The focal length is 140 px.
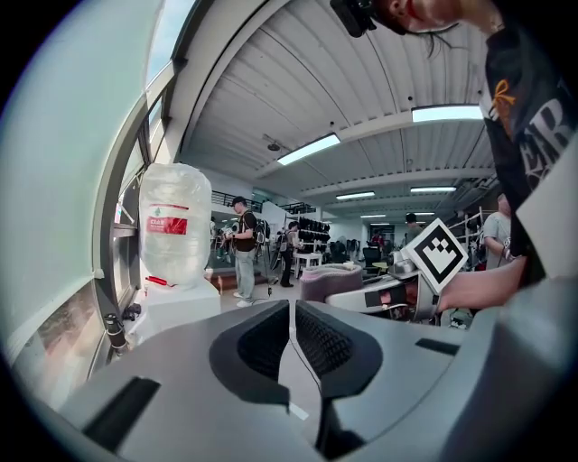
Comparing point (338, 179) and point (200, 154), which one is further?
point (338, 179)

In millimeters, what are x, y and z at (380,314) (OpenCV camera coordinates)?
(114, 104, 139)

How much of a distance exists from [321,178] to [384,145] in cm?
188.9

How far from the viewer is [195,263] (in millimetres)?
456

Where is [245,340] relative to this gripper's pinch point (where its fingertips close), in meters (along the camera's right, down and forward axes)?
(-0.032, 0.003, -0.052)

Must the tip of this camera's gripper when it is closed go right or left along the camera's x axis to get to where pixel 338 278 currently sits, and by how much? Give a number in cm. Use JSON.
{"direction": "right", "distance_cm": 5.8}

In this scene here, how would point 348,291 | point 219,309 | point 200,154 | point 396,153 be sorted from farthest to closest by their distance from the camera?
point 200,154 → point 396,153 → point 219,309 → point 348,291

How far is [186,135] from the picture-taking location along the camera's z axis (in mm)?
1700

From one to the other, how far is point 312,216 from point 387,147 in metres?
3.066

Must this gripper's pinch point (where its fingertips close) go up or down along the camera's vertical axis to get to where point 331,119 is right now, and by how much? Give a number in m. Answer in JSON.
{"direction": "up", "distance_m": 1.754}

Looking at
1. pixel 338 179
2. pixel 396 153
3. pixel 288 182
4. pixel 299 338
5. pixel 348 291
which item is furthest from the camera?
pixel 288 182

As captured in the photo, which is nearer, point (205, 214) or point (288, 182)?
point (205, 214)

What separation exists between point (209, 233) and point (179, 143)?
1.848 meters

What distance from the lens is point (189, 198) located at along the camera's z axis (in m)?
0.416

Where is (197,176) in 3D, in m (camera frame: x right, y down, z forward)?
(-0.351, -0.212, 0.434)

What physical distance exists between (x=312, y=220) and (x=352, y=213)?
59.82 inches

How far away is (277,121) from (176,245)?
2271 millimetres

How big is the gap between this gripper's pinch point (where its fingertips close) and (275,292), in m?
2.887

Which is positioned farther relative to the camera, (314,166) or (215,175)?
(215,175)

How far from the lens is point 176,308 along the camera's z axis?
352 millimetres

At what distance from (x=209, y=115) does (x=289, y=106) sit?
1.244 meters

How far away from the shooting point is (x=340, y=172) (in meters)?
3.246

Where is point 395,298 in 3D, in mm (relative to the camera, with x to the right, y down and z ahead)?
(125, 79, 131)

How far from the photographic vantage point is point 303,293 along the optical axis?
0.178 m

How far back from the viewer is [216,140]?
6.989 feet

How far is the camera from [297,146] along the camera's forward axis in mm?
2408

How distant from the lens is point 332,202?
4589 millimetres
